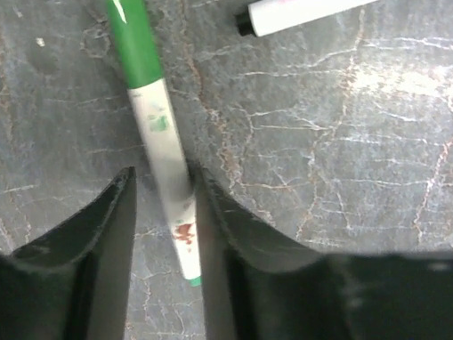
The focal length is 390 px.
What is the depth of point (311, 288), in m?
0.036
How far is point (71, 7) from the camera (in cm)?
13.2
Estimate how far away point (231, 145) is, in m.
0.142
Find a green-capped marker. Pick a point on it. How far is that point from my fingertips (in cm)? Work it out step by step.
Where the fingertips would meet: at (165, 176), depth ~ 14.9 cm
Green-capped marker: at (126, 8), depth ~ 11.8 cm
Forward = object depth - fingertip depth = 11.8 - 14.9 = -3.1 cm
Right of the fingertips ~ -1.2 cm
Down from the fingertips ~ -5.5 cm
Straight-line distance = sqrt(forward**2 + right**2 + down**2) = sqrt((-3.1)**2 + (-1.2)**2 + (-5.5)**2) = 6.4 cm
